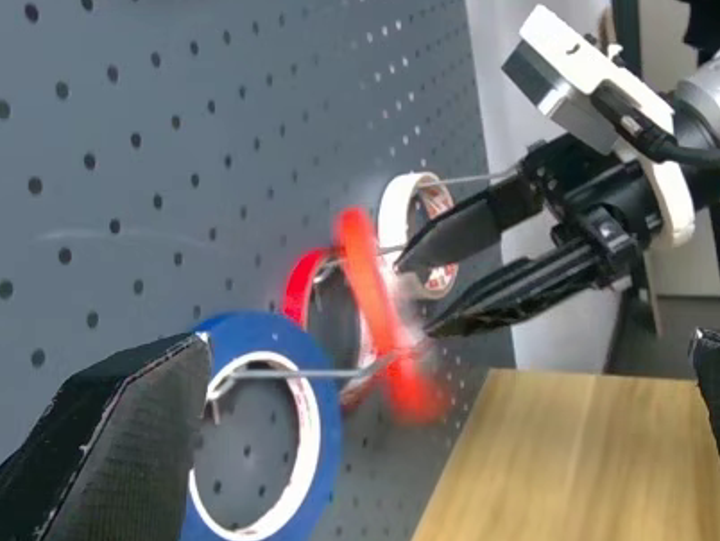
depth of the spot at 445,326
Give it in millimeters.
It's roughly 333 mm from the lens.
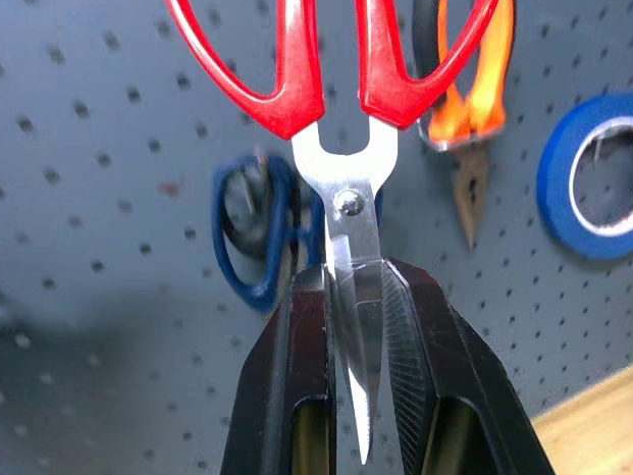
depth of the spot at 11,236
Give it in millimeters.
It's roughly 198 mm from the lens.
